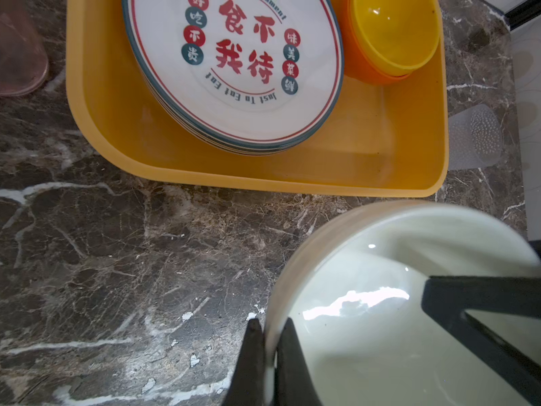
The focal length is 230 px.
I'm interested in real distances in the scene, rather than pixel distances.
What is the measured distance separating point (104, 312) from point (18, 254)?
7.4 cm

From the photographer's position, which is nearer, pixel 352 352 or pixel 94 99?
pixel 352 352

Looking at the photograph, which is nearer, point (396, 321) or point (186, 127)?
point (396, 321)

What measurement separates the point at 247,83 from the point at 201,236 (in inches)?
5.68

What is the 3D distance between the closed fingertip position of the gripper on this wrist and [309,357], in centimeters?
3.5

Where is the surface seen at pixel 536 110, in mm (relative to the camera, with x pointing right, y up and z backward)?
(599, 195, -517)

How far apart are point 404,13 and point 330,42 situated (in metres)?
0.112

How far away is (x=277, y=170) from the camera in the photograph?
0.251 meters

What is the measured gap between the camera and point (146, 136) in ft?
0.665

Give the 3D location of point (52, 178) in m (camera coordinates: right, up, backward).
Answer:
(-0.173, 0.018, -0.179)

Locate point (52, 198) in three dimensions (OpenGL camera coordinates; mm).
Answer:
(-173, 3, -178)

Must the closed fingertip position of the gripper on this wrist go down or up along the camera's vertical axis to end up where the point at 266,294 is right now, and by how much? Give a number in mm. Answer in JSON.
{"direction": "down", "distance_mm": 41}

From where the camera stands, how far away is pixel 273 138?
207 millimetres

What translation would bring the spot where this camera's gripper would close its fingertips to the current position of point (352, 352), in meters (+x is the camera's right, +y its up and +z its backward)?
(0.045, -0.023, -0.027)

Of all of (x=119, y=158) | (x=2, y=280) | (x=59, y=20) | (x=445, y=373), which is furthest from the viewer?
(x=59, y=20)

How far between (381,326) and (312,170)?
17.6cm

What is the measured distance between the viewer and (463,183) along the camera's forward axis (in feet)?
1.305

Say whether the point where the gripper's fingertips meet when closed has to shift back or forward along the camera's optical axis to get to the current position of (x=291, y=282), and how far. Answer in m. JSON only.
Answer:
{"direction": "back", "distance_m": 0.017}

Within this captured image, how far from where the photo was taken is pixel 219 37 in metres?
0.209

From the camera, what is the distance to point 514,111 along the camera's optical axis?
485 millimetres

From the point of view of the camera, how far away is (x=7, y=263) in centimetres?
16.6

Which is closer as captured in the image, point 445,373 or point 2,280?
point 445,373

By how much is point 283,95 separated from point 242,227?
13.3cm

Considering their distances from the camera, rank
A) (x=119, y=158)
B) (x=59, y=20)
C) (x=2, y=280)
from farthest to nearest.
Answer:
(x=59, y=20) > (x=2, y=280) > (x=119, y=158)

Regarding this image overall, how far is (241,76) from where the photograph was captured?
0.215 meters

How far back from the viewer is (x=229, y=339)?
0.226m

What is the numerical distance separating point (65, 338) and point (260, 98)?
0.819 feet
